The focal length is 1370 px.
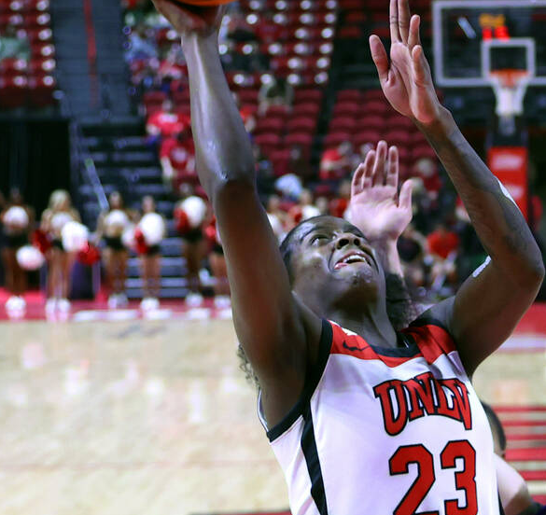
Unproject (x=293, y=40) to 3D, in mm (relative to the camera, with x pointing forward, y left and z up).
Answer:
(20814, -304, 3260)

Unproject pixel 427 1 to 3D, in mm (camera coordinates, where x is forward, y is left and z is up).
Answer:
(21088, -2328, 3877)

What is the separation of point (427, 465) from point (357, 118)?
57.8 ft

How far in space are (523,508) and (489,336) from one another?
27.4 inches

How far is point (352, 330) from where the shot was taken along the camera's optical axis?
7.27 ft

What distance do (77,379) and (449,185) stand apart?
26.6 feet

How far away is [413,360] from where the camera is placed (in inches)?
84.6

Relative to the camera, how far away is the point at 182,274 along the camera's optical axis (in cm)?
1849

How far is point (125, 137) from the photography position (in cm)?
1990

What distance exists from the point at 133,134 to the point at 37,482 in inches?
511

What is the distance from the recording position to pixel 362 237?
7.46ft

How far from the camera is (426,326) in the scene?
2289 millimetres

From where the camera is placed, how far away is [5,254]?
704 inches

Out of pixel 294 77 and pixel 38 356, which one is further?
pixel 294 77

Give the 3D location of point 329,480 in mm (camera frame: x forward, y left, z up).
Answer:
(2027, -83, -331)

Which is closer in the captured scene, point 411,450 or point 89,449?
point 411,450

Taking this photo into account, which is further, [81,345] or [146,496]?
[81,345]

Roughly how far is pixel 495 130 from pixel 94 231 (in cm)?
581

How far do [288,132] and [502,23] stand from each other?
4.96m

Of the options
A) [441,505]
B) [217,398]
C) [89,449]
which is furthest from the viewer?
[217,398]

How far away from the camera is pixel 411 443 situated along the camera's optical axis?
6.67ft

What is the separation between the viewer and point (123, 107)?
20.5 metres

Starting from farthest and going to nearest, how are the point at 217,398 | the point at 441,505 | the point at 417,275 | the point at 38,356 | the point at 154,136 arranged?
the point at 154,136 → the point at 417,275 → the point at 38,356 → the point at 217,398 → the point at 441,505
